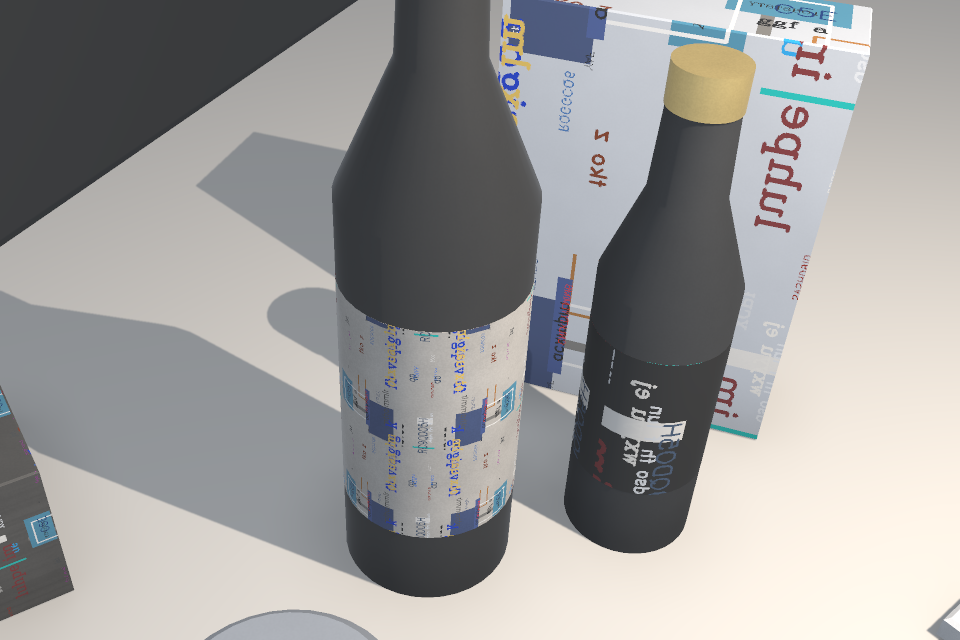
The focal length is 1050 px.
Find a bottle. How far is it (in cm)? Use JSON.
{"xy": [663, 317], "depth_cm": 40.4}
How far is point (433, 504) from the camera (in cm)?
42.6
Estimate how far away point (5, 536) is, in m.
0.419
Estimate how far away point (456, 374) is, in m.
0.385
